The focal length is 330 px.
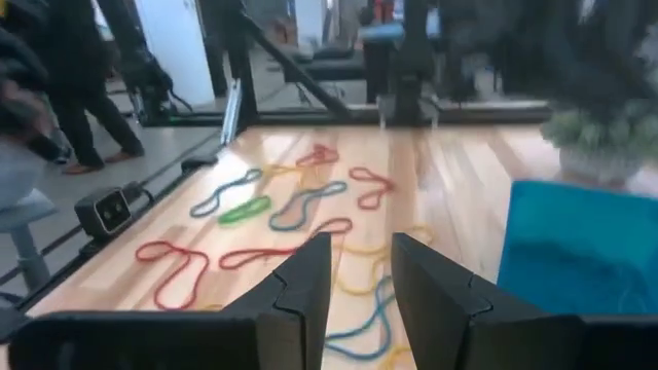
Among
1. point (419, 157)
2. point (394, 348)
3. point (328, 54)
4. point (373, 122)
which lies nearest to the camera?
point (394, 348)

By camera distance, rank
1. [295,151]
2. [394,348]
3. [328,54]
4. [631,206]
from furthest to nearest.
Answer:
[328,54]
[295,151]
[631,206]
[394,348]

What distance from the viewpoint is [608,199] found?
12.80 inches

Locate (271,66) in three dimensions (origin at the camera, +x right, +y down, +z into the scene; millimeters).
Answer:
(-126, -266, 731)

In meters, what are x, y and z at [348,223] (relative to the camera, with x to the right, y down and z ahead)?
(0.023, 0.043, 0.402)

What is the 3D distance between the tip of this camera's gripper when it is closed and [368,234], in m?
0.28

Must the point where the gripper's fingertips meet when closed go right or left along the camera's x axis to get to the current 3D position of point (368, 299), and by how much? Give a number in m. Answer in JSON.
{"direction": "right", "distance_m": 0.024}

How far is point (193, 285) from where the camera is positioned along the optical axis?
1.060 ft

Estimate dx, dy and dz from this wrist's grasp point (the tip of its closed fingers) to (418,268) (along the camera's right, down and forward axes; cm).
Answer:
(1.1, 0.1, -2.8)

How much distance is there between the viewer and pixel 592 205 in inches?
13.06

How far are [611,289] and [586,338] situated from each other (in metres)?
0.34

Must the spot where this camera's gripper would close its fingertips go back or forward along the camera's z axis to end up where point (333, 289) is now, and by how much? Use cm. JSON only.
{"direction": "forward", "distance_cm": 19.9}

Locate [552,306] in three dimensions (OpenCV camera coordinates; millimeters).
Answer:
(184, 98, 273)

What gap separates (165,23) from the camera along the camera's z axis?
3.43 m

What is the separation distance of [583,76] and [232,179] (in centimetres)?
44.8

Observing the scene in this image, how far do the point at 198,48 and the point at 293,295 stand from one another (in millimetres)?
4265

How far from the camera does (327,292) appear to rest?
91mm

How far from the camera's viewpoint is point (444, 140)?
0.63 meters

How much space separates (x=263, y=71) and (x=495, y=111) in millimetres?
508

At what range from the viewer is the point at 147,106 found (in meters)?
0.80

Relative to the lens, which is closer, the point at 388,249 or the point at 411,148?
the point at 388,249

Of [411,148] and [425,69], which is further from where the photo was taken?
[425,69]

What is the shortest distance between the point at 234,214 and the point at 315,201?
0.11m

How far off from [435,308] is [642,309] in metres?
0.30

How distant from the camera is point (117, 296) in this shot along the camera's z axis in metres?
0.32

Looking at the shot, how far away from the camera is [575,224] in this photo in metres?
0.34

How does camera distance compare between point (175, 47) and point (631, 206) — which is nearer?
point (631, 206)
